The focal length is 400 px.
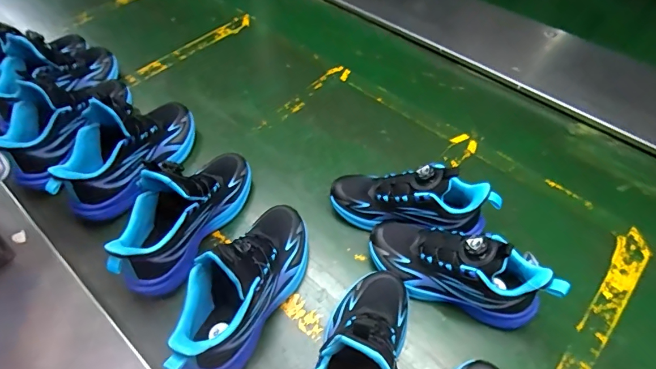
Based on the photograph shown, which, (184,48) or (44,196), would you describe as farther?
(184,48)

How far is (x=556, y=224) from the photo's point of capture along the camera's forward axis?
657 millimetres

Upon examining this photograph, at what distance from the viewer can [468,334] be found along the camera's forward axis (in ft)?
1.757

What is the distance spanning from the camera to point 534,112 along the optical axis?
792 millimetres

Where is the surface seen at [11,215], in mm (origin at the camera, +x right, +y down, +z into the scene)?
(-547, 53, 698)

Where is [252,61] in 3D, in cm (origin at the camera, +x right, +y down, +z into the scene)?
(-16.6, -27.1, 89.2)

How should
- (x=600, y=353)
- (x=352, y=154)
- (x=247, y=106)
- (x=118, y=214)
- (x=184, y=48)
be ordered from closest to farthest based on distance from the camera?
1. (x=600, y=353)
2. (x=118, y=214)
3. (x=352, y=154)
4. (x=247, y=106)
5. (x=184, y=48)

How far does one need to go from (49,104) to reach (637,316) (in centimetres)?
92.4

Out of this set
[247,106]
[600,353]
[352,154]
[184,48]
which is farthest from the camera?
[184,48]

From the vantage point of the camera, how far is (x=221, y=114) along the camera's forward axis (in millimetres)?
795

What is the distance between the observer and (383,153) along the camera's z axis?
28.35 inches

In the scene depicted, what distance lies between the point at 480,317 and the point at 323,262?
22.4 centimetres

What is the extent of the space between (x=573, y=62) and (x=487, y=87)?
234 millimetres

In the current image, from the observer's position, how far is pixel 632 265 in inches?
23.64

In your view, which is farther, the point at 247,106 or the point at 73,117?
the point at 247,106

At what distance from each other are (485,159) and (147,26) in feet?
2.811

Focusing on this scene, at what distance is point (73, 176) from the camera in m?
0.567

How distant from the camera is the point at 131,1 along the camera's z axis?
3.486 feet

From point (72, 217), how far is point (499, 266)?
0.652 meters

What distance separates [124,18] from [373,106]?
689 mm

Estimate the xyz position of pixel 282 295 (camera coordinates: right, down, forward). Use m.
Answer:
(-0.060, 0.148, 0.541)

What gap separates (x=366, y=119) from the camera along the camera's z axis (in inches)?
30.23

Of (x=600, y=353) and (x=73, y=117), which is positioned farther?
(x=73, y=117)
